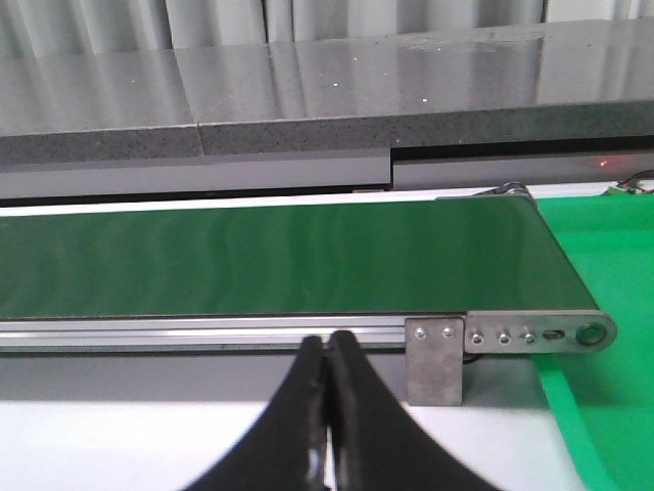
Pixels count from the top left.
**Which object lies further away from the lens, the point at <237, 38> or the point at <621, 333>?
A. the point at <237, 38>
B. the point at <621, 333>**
A.

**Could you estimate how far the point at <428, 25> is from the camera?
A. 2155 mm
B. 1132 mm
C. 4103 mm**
B.

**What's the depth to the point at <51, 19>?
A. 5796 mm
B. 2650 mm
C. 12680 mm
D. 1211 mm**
D.

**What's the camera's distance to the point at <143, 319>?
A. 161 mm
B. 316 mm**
B.

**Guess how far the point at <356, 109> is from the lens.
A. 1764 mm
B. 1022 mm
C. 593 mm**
C.

